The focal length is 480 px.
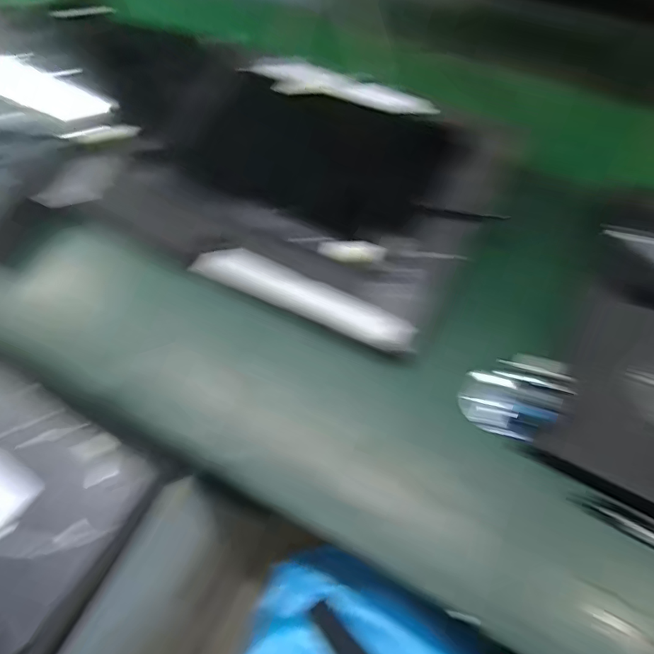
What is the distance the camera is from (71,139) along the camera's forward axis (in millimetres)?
465

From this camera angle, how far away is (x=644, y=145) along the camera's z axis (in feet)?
2.27

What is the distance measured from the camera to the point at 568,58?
28.40 inches

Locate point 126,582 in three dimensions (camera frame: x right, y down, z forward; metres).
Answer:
(-0.194, 0.247, 0.464)

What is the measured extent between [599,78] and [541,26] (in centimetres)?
11.5

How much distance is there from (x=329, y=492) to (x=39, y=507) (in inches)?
11.39

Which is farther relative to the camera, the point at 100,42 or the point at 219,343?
the point at 100,42

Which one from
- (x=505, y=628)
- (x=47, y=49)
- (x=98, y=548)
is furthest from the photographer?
(x=47, y=49)

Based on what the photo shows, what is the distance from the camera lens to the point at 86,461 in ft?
1.56

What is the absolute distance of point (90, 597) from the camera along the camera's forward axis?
436mm

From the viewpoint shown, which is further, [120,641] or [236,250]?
[120,641]

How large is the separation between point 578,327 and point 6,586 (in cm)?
54.5

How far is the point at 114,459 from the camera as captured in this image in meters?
0.48

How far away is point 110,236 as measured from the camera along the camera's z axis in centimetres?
44.7

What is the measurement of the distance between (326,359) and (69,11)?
1.570ft

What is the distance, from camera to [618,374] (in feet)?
1.23

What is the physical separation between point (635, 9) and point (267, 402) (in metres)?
0.74

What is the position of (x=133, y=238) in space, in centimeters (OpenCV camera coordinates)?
(-17.6, -8.0, 43.9)

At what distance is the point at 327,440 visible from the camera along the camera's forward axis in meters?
0.39

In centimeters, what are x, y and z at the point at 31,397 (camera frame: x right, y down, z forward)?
(-31.3, 7.5, 51.0)

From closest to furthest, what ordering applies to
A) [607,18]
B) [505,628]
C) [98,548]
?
1. [505,628]
2. [98,548]
3. [607,18]

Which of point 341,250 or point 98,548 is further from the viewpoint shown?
point 98,548

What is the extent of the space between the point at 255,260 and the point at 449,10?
574mm
